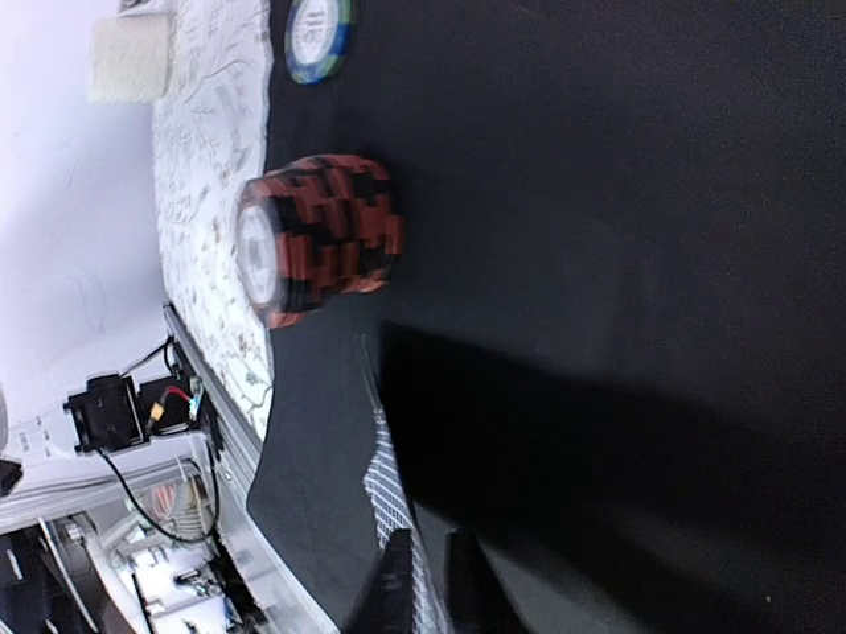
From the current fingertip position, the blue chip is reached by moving 0.035 meters to the left, 0.118 meters up and 0.087 meters forward.
